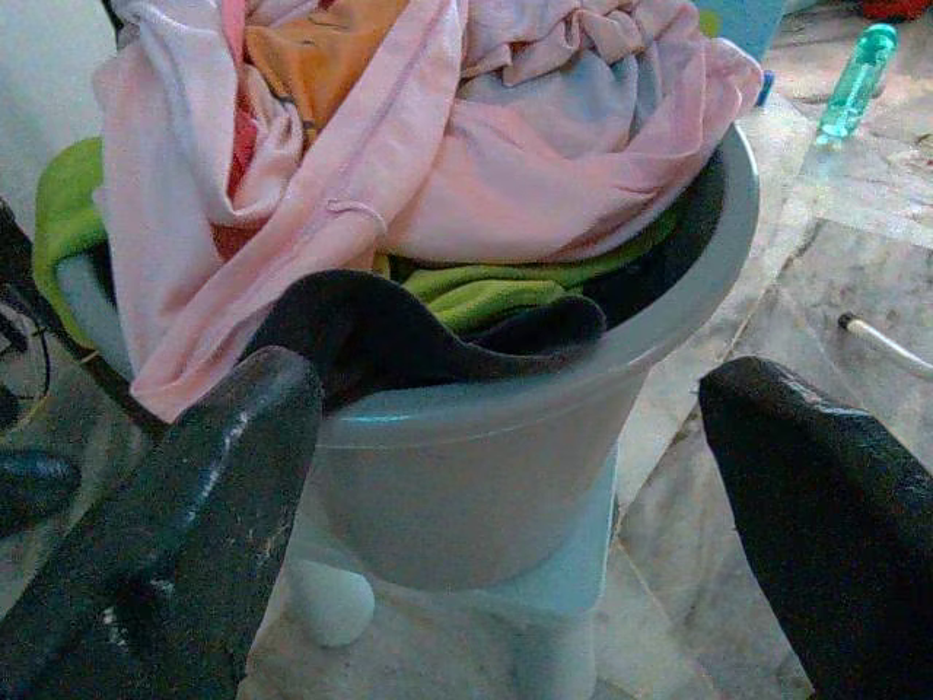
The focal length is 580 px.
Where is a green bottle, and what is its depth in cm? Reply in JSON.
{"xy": [855, 82], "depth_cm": 112.2}
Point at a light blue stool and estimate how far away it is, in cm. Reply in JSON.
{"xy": [578, 584], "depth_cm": 41.8}
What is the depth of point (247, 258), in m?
0.176
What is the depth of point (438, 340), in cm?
15.9
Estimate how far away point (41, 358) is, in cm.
91.5
